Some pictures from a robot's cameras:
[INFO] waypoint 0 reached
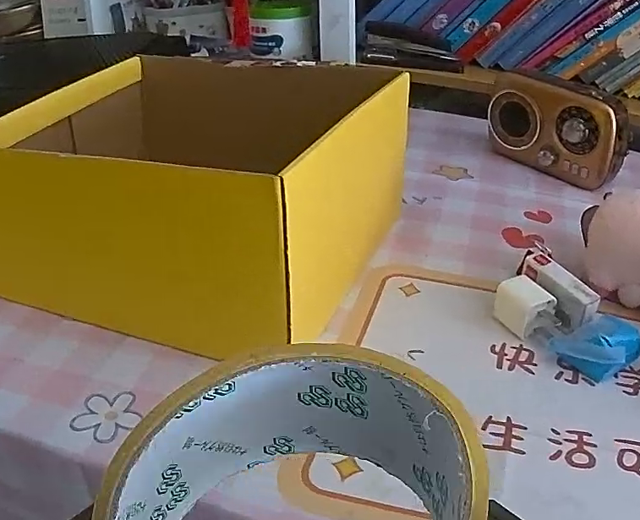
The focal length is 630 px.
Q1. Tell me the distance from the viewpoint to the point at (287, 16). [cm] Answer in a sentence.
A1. It's roughly 82.5 centimetres from the lens.

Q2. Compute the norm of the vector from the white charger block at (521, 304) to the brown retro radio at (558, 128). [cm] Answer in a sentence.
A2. It comes to 26.9 centimetres.

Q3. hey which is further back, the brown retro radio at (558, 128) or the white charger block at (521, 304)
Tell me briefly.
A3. Looks like the brown retro radio.

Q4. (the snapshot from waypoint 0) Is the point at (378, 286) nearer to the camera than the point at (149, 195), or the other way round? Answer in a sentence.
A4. The point at (149, 195) is closer.

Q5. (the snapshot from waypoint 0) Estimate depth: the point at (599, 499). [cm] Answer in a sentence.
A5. The camera is 26.5 centimetres from the point at (599, 499).

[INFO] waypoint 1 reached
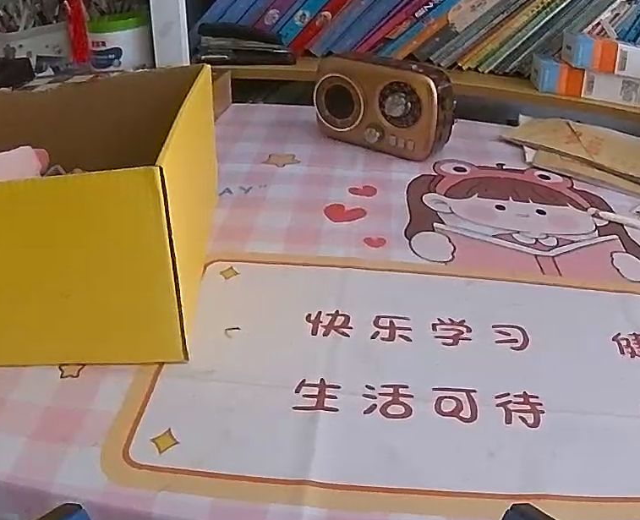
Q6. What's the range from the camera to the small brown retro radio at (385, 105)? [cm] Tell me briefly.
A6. Depth: 59.7 centimetres.

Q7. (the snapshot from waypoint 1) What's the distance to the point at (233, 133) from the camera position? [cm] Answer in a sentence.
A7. That's 66.8 centimetres.

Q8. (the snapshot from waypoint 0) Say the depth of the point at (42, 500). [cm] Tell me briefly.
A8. About 31.6 centimetres.

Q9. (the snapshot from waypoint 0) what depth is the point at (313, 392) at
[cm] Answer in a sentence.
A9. It's roughly 14.5 centimetres from the lens.

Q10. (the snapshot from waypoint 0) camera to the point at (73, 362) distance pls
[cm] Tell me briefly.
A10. Approximately 34.8 centimetres.

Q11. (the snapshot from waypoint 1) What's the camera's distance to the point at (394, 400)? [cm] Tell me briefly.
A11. 32.6 centimetres from the camera.

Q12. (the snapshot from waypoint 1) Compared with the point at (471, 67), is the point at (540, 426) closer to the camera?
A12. yes

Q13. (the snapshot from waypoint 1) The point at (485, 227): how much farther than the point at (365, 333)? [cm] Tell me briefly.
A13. Around 12.5 centimetres, I think.

